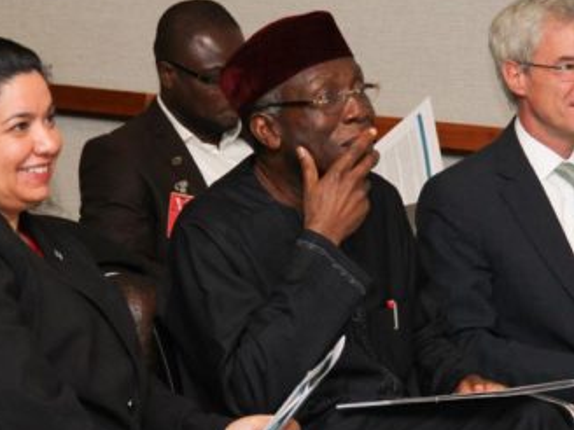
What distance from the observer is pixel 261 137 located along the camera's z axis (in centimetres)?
557

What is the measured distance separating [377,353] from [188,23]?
2230 mm

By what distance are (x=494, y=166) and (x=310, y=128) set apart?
2.77ft

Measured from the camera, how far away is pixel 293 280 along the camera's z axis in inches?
203

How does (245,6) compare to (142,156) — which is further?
(245,6)

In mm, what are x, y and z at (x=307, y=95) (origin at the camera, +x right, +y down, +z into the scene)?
(41, -244, 5520)

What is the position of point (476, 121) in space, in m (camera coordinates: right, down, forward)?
(0.62, -0.30, 8.81)

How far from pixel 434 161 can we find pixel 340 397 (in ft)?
6.23

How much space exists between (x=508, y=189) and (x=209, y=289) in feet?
3.86

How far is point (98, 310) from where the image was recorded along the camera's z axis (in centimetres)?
483

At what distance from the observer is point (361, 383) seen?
5.39 m

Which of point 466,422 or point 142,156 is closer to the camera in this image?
point 466,422

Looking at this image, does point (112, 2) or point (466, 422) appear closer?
point (466, 422)

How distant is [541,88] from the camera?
6248mm

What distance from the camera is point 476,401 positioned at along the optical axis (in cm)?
517

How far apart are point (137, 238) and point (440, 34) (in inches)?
82.3

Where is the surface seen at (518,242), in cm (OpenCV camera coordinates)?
(52, 6, 604)

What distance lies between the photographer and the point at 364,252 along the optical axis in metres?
5.79

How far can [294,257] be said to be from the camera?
17.1ft

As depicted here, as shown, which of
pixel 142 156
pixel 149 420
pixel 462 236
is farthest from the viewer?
pixel 142 156

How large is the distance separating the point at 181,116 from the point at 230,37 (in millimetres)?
278

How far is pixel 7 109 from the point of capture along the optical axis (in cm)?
479

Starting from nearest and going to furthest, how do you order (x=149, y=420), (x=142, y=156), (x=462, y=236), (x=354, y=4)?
(x=149, y=420) → (x=462, y=236) → (x=142, y=156) → (x=354, y=4)
